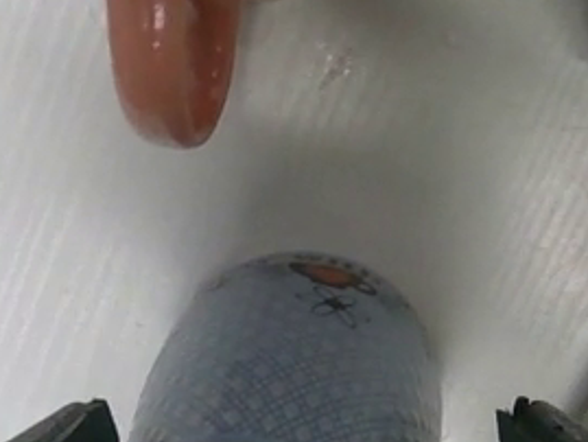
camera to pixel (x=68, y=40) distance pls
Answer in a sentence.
Seen from the camera, pixel (x=68, y=40) lies at a depth of 21.0 cm.
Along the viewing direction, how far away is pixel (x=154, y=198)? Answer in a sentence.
The depth of pixel (x=154, y=198) is 21.3 cm.
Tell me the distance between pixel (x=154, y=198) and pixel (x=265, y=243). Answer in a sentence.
The estimated distance from pixel (x=265, y=243) to pixel (x=154, y=198) is 3.0 cm.
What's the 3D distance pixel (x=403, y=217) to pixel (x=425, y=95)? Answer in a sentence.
Going straight from pixel (x=403, y=217) to pixel (x=425, y=95) covers 2.9 cm.
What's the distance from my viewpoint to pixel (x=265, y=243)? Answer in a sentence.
Looking through the camera, pixel (x=265, y=243) is about 21.2 cm away.
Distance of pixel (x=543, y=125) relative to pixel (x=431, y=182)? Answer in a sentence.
Pixel (x=543, y=125) lies at a distance from pixel (x=431, y=182) of about 2.9 cm.
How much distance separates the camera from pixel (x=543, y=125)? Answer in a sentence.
Relative to the camera, pixel (x=543, y=125) sits at a depth of 20.0 cm.
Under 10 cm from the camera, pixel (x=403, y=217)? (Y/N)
N.
